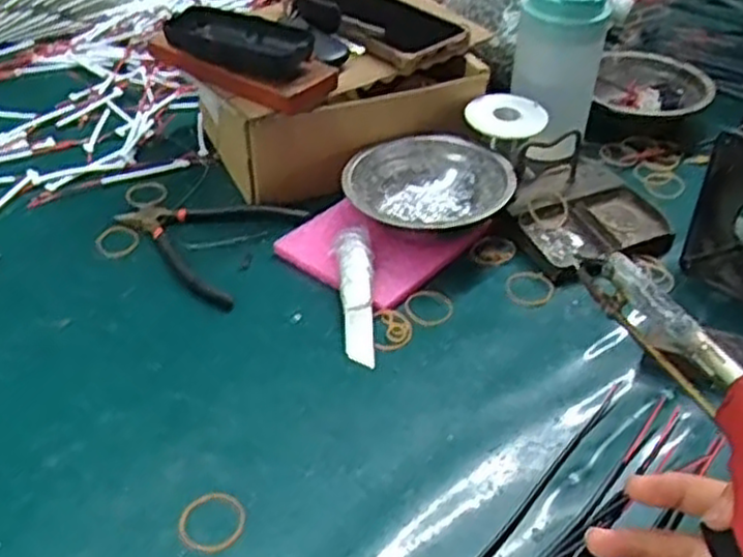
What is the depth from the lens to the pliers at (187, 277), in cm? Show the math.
Edges: (114, 216), (308, 216)
Physical span across the line of sight ≈ 14.9 cm
Apparent span = 308 - 114 = 194 px
Focal length ≈ 800 px
Distance from the camera = focal length * physical span / apparent span = 800 * 14.9 / 194 = 61.4 cm
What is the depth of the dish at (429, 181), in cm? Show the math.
Edges: (340, 181), (517, 181)
Physical span across the line of sight ≈ 13.8 cm
Apparent span = 517 - 340 = 177 px
Distance from the camera = focal length * physical span / apparent span = 800 * 13.8 / 177 = 62.4 cm
